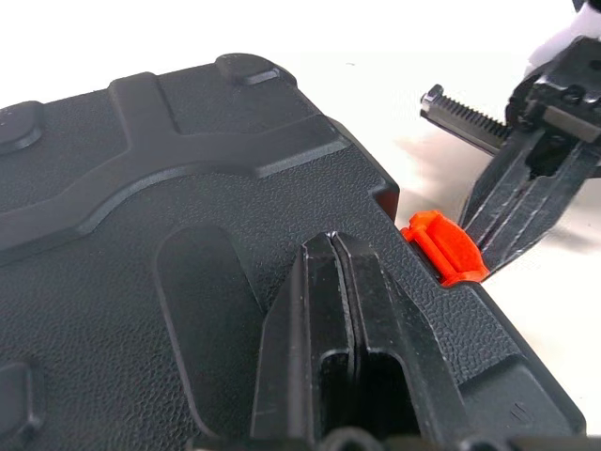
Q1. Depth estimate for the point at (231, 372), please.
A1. About 8 cm

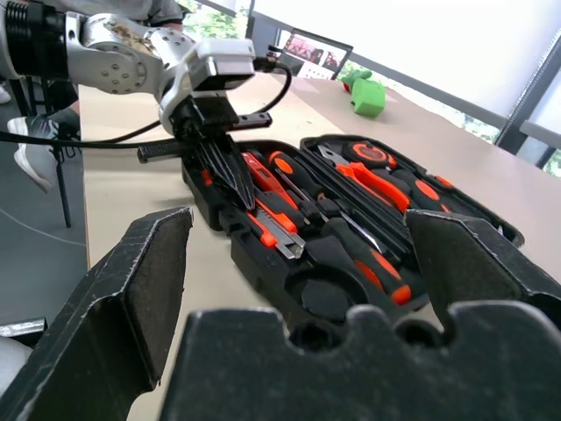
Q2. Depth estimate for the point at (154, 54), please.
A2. About 30 cm

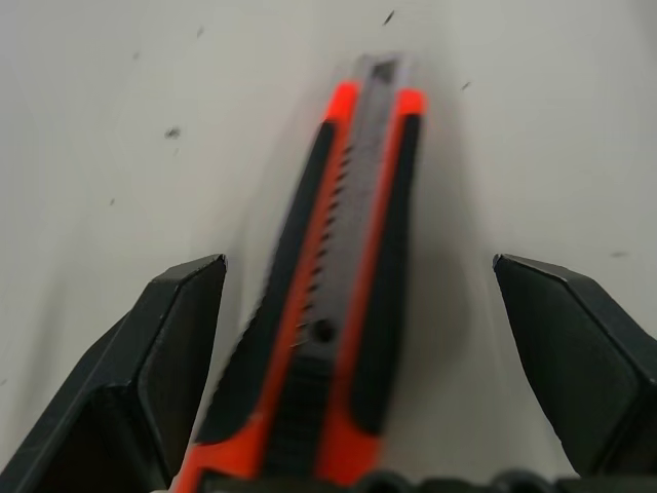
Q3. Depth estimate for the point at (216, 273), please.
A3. About 10 cm

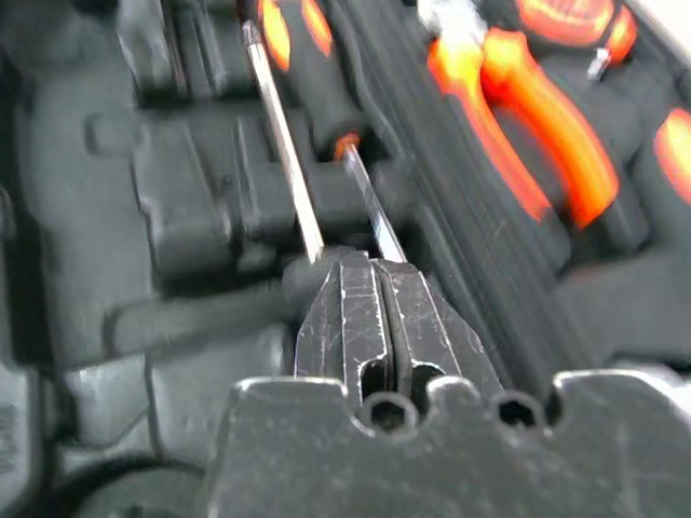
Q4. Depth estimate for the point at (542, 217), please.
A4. About 13 cm

